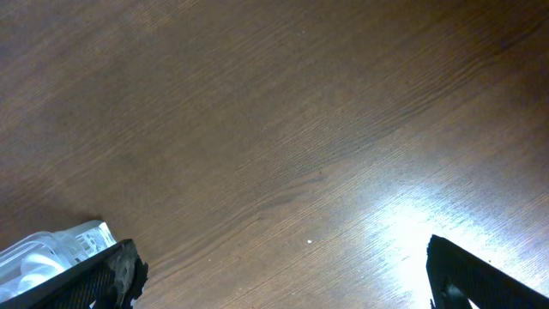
**Does the spot at x=423, y=186 sit beyond the 160 millimetres mark from the camera?**
Yes

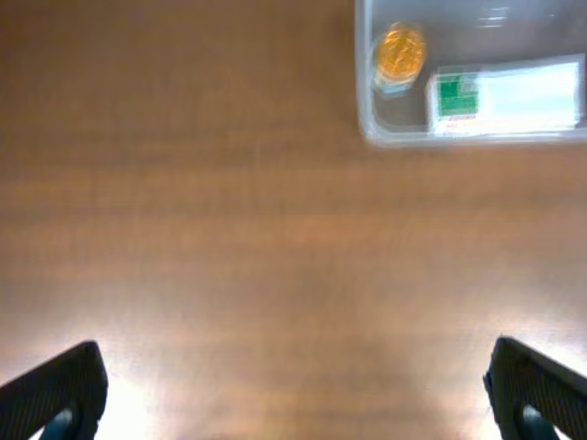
**Does the spot at x=431, y=172 sit beyond the 200 millimetres mark from the camera?**
Yes

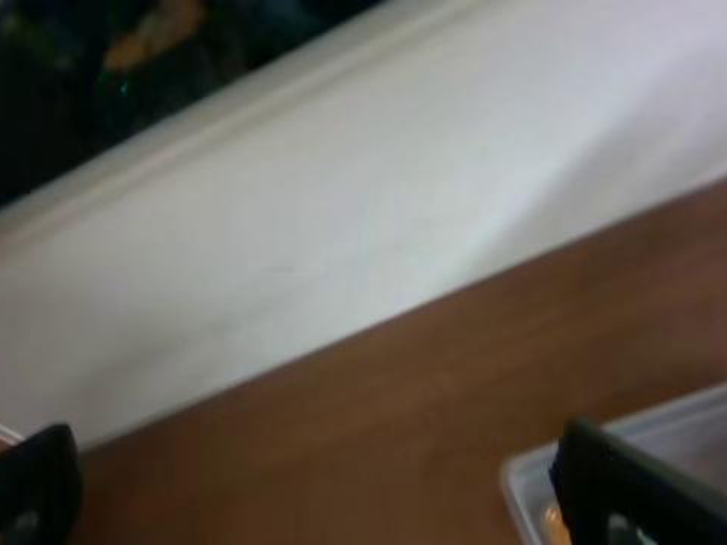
**Does the spot at x=703, y=491 sit beyond the 41 millimetres mark from the camera?**
Yes

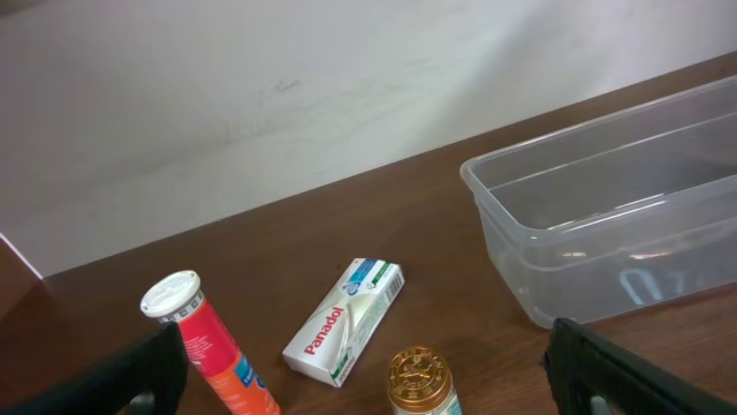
**Does the spot at x=177, y=194 sit beyond the 900 millimetres mark from the camera?**
No

